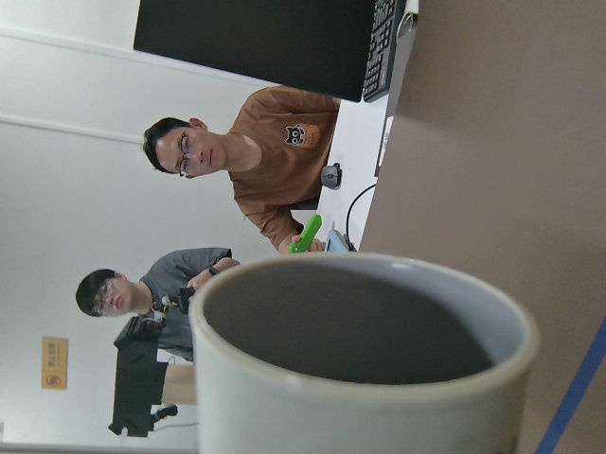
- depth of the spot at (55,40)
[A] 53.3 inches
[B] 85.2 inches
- [B]
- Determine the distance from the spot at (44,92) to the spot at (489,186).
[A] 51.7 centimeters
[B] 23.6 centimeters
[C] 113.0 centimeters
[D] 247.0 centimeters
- [D]
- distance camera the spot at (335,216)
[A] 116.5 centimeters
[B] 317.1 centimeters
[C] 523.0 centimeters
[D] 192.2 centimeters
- [A]
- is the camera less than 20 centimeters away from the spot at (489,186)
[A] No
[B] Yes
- [A]
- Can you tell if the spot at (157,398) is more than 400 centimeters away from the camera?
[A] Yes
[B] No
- [B]
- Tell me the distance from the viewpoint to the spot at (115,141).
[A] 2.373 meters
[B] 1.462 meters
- [A]
